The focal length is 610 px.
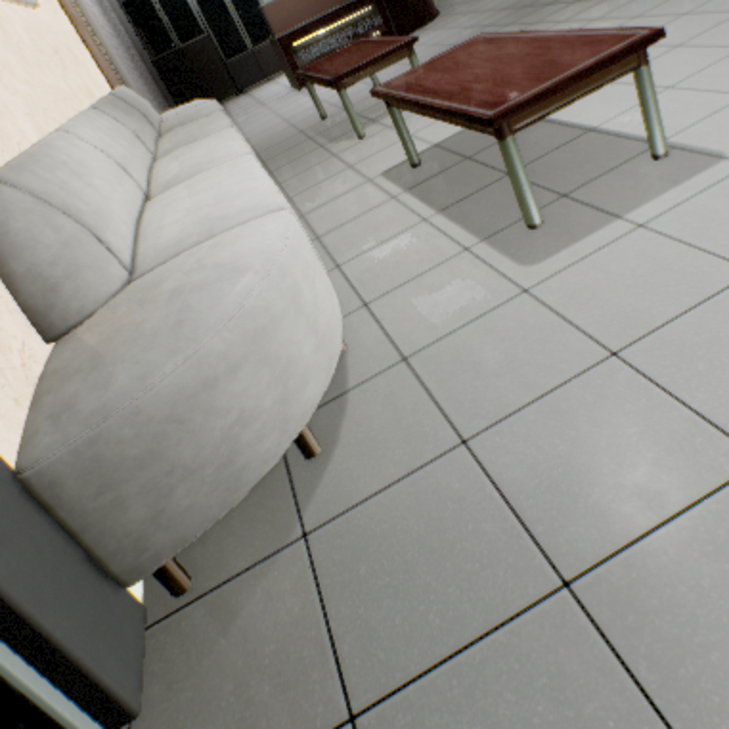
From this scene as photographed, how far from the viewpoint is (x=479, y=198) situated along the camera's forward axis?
2.95m

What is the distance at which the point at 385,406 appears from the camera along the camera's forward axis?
2.02m

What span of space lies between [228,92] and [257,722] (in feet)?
35.7

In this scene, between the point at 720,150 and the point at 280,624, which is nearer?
the point at 280,624

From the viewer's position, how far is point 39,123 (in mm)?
3068

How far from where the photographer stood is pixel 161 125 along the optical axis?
19.2ft

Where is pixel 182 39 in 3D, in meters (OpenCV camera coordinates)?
(-3.13, -5.62, 9.83)

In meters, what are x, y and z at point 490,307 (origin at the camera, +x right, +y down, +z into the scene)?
(0.46, -0.22, 2.20)

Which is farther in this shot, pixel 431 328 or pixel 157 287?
pixel 431 328

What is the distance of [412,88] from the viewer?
10.0ft

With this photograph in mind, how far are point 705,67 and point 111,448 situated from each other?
3.38 m

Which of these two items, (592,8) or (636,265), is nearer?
(636,265)

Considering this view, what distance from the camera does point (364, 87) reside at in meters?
6.49

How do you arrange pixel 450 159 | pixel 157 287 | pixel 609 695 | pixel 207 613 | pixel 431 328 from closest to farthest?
pixel 609 695 → pixel 207 613 → pixel 157 287 → pixel 431 328 → pixel 450 159

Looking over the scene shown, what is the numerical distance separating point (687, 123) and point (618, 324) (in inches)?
57.1

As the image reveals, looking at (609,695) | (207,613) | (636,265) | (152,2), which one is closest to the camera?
(609,695)

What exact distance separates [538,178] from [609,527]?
194 centimetres

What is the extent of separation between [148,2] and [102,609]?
1069 centimetres

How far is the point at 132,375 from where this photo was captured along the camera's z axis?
1.50m

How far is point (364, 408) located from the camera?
2.06 m

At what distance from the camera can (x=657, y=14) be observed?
4.15 m

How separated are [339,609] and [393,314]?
1201mm

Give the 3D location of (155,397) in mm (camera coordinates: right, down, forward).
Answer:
(-496, 65, 1497)
